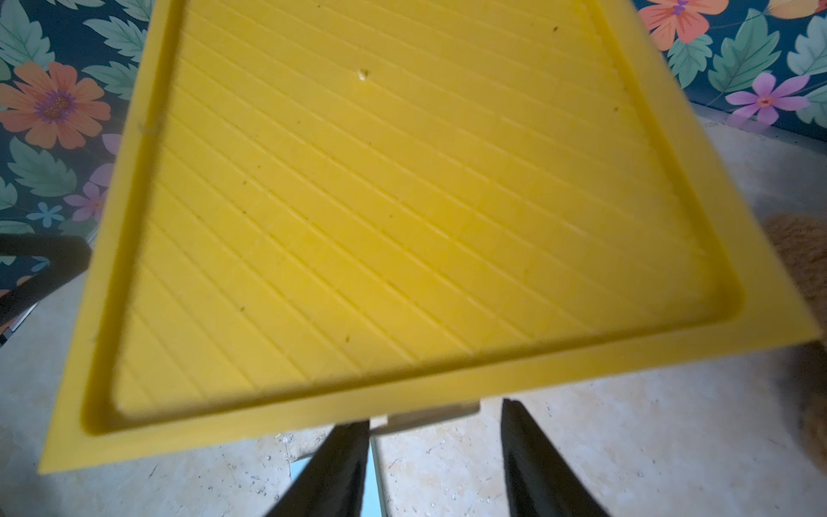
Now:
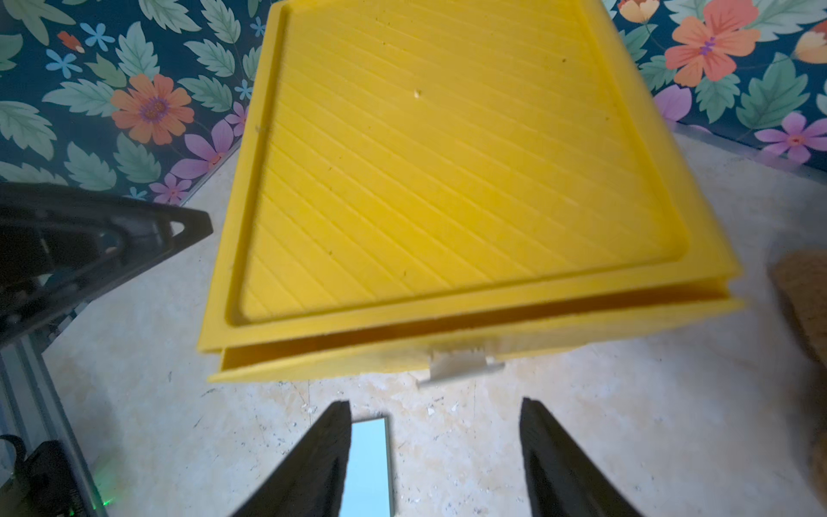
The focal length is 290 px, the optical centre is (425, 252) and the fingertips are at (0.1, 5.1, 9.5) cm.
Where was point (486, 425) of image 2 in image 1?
[481, 430]
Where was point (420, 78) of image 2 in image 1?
[366, 53]
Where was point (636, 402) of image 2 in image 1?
[632, 386]
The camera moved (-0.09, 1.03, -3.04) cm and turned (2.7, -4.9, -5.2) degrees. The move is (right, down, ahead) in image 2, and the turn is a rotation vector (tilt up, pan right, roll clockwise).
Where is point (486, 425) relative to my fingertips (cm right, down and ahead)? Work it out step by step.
Match in image 1: (481, 430)
Lens distortion: small
Corrected for the turn = (481, 430) rotated by (-2.7, 4.9, 5.2) degrees = (491, 459)
Parallax in y = 459 − 425 = 34 px
Pixels from centre = 459 − 252 = 207 px
Depth = (focal length × move down − pixels from centre × move ahead) ÷ parallax = (290 × 1.03 − 207 × (-3.04)) ÷ 34 = (298.7 − (-629.28)) ÷ 34 = 927.98 ÷ 34 = 27.3 cm
Right of the camera ≈ 5.7 cm
Down from the camera ≈ 15.3 cm
Offset = (right, down, depth) − fingertips = (5.7, 15.3, 27.3) − (0.1, 5.1, 9.5) = (5.6, 10.2, 17.8) cm
Between the fingers? no
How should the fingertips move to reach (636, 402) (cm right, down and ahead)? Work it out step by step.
Match in image 1: (632, 386)
Lens distortion: small
Corrected for the turn = (632, 386) rotated by (-2.7, 4.9, 5.2) degrees = (663, 434)
Parallax in y = 434 − 402 = 32 px
Pixels from centre = 434 − 252 = 182 px
Depth = (focal length × move down − pixels from centre × move ahead) ÷ parallax = (290 × 1.03 − 182 × (-3.04)) ÷ 32 = (298.7 − (-553.28)) ÷ 32 = 851.98 ÷ 32 = 26.6 cm
Right of the camera ≈ 19.3 cm
Down from the camera ≈ 13.0 cm
Offset = (right, down, depth) − fingertips = (19.3, 13.0, 26.6) − (0.1, 5.1, 9.5) = (19.2, 7.9, 17.1) cm
Between the fingers? no
